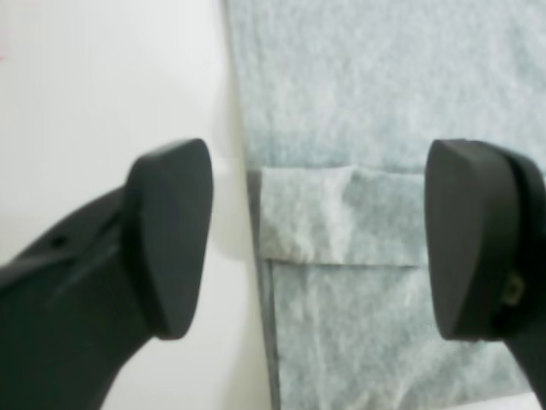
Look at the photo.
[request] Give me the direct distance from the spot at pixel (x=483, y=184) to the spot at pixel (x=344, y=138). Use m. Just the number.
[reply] 0.152
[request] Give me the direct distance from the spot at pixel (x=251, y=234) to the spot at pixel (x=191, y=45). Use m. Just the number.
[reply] 0.098
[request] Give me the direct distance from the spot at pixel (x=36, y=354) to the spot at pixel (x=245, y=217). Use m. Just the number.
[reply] 0.156
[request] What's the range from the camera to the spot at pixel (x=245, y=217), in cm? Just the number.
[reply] 22.5
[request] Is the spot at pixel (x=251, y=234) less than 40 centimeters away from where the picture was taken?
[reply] Yes.
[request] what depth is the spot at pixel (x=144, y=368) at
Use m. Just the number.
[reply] 0.219
